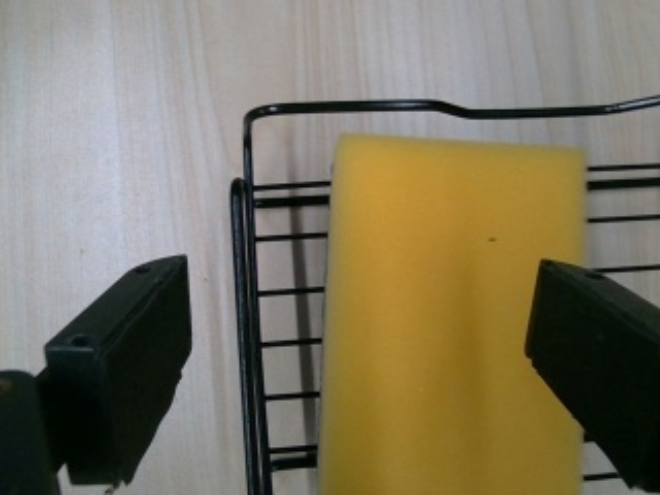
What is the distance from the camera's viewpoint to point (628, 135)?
201 mm

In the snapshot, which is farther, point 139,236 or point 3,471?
point 139,236

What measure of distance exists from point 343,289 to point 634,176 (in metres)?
0.159

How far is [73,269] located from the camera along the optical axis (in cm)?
18.0

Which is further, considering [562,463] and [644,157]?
[644,157]

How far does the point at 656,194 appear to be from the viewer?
0.201 meters

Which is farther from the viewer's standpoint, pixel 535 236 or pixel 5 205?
pixel 5 205

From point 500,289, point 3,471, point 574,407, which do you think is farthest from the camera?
point 500,289

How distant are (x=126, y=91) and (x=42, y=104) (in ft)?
0.116

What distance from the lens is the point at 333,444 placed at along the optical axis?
12.0 centimetres

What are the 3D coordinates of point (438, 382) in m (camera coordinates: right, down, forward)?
(0.028, 0.036, 0.119)

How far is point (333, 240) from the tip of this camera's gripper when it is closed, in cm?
1.5

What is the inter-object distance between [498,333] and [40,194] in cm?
18.1

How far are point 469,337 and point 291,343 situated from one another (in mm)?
84

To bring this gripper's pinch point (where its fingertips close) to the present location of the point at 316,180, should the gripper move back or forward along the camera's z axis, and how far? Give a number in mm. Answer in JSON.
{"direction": "forward", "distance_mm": 77}

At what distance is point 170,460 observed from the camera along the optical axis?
17.9 cm

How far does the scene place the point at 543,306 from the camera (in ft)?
0.286

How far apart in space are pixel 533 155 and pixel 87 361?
119 mm

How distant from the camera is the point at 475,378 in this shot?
12.0 centimetres

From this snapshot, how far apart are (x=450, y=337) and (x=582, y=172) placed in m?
0.060

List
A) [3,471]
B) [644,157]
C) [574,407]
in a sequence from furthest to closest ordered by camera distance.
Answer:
[644,157] > [574,407] > [3,471]

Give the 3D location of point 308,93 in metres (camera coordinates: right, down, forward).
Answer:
(-0.009, -0.066, 0.191)

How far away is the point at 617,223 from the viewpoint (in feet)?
0.654

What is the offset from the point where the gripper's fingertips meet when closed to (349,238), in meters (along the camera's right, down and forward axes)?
(0.000, -0.009, 0.009)

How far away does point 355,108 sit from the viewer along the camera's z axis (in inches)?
7.47

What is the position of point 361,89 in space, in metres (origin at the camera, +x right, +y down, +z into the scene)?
(0.014, -0.068, 0.193)

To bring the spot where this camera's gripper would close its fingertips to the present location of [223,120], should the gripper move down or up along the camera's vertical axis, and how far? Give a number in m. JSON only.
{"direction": "up", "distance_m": 0.060}
